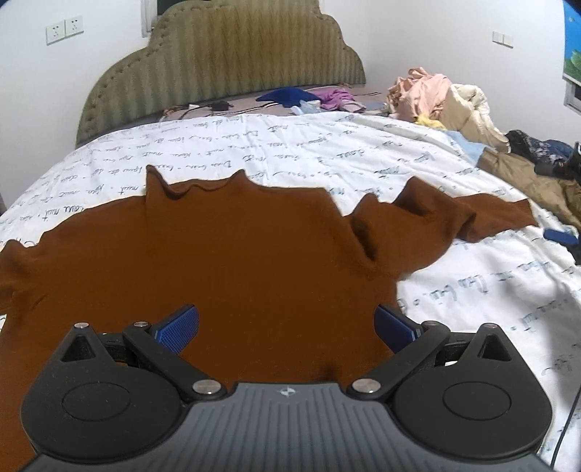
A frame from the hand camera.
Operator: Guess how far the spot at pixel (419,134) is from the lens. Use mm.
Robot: 564
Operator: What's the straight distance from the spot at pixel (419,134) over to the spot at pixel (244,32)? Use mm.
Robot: 1159
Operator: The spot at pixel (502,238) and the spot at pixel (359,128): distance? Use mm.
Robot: 426
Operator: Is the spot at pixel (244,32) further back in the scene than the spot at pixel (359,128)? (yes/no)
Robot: Yes
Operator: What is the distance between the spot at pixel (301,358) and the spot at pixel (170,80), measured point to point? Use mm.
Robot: 1330
